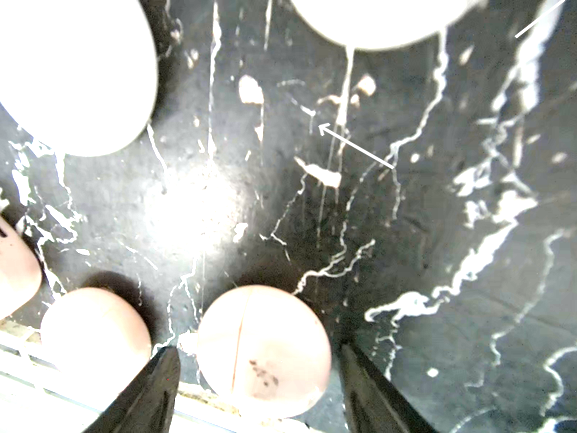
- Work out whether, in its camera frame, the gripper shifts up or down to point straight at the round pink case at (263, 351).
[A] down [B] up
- [B] up
